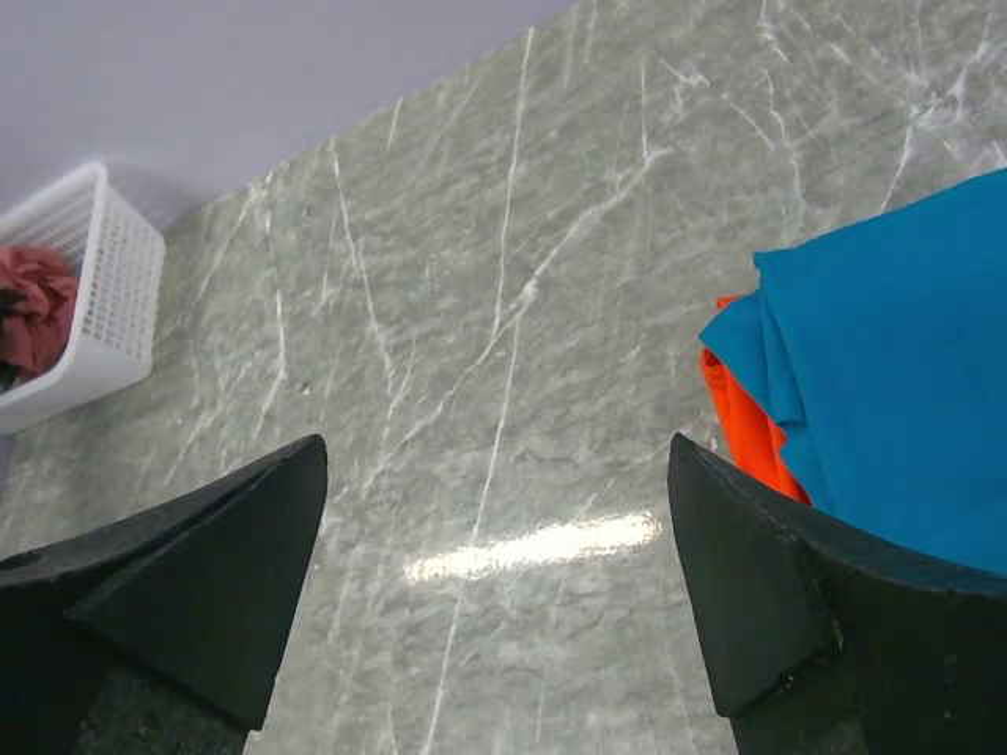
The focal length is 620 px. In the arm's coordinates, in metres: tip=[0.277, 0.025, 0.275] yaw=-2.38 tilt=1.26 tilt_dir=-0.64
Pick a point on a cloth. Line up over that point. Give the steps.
Cloth: pixel (869, 338)
Spot straight below the gripper: (718, 540)
Gap right in the image: about 0.095 m
Gap up in the image: about 0.085 m
Image right, in the arm's axes = (cos(yaw), sin(yaw)) = (cos(-2.38), sin(-2.38)) = (-0.724, -0.690)
Image up, in the arm's axes = (-sin(yaw), cos(yaw)) = (0.690, -0.724)
Move = gap right * image right + gap up * image up = 0.095 * (-0.724, -0.690) + 0.085 * (0.690, -0.724) = (-0.010, -0.127) m
Goal = tip + move = (0.277, 0.025) + (-0.010, -0.127) = (0.267, -0.102) m
Distance to move = sqrt((-0.010)^2 + (-0.127)^2) = 0.127 m
Lined up before moving (within 0.02 m)? 0.127 >= 0.02, so no
